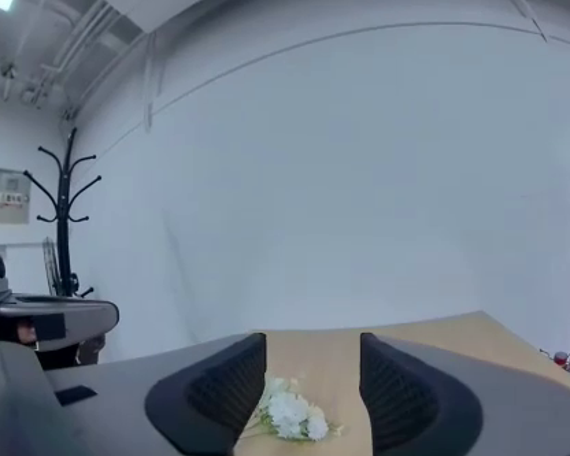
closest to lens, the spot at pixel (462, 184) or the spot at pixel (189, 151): the spot at pixel (462, 184)
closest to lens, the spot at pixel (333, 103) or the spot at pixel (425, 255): the spot at pixel (425, 255)
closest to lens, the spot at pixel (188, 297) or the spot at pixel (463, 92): the spot at pixel (463, 92)
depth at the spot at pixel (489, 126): 62.5 centimetres
